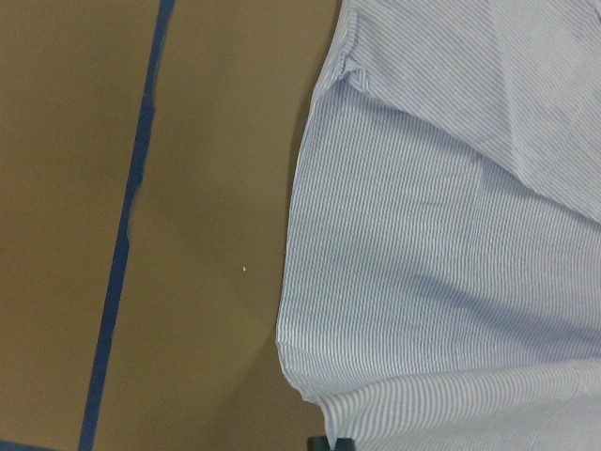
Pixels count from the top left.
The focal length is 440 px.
Give an estimate of the distance between pixel column 91, row 290 and pixel column 213, row 197. Use mm. Tell me briefly.
Answer: It's about 105 millimeters.
Work out how far pixel column 375, row 316 is from the camera's viewpoint. Use mm. Tell me briefly.
Answer: Its depth is about 313 millimeters.
Can you tell how far pixel column 9, row 94 is from the camera (mm)? Tell me briefly.
Answer: Maybe 289 millimeters.
Pixel column 273, row 230 — depth (mm)? Tell me briefly.
Answer: Looks like 305 millimeters.
From where this photo was taken, how far away is pixel column 196, row 337 (mm)? Tell me briefly.
Answer: Roughly 307 millimeters from the viewpoint.
Between pixel column 270, row 15 and pixel column 375, row 316, how far is it (mm)? Tell me briefly.
Answer: Roughly 221 millimeters in a straight line.
Give me the depth of pixel column 91, row 290. Use mm. Tell me briefly.
Answer: Around 299 millimeters.
